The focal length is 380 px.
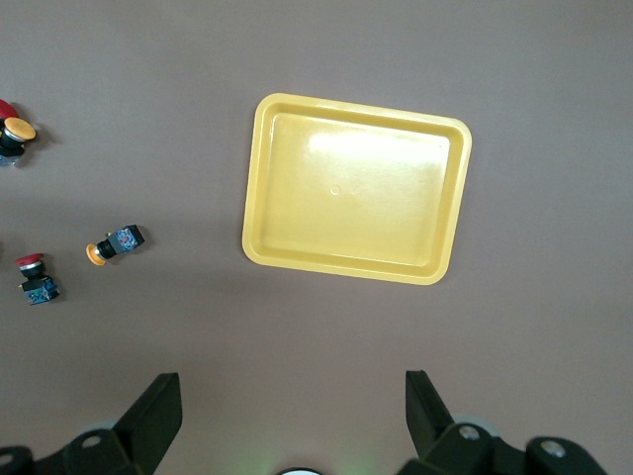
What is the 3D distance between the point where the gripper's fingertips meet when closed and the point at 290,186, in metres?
0.479

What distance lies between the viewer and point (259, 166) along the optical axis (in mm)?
593

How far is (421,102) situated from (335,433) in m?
0.591

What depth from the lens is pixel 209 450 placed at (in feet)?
2.289

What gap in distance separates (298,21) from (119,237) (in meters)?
0.434

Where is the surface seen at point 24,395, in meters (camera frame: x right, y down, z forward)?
(-0.525, 0.279, 0.677)

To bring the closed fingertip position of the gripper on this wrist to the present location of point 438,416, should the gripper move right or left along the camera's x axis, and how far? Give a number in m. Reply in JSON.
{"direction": "right", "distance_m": 0.047}

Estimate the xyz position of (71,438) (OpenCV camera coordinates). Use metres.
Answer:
(-0.451, 0.364, 0.691)

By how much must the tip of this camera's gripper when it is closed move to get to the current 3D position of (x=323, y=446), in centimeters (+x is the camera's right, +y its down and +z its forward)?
(2.0, 32.1, 53.3)

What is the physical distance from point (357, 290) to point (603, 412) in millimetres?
507

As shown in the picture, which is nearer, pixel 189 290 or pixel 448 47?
pixel 448 47

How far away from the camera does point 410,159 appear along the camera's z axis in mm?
613

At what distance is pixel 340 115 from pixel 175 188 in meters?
0.289

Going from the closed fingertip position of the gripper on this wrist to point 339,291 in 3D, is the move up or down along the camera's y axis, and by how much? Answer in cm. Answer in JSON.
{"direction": "down", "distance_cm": 2.9}

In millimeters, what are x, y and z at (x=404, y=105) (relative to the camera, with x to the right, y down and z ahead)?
(133, -209, 597)

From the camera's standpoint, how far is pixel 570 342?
66.5cm

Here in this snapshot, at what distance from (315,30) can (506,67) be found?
11.89 inches

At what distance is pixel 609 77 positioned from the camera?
0.592 metres

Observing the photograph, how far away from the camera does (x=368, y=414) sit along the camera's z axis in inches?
27.03

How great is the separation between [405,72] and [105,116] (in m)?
0.475

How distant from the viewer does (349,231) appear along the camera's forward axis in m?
0.632

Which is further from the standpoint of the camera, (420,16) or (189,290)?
(189,290)

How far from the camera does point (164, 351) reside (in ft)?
2.183

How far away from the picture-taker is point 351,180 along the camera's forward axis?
2.029 ft
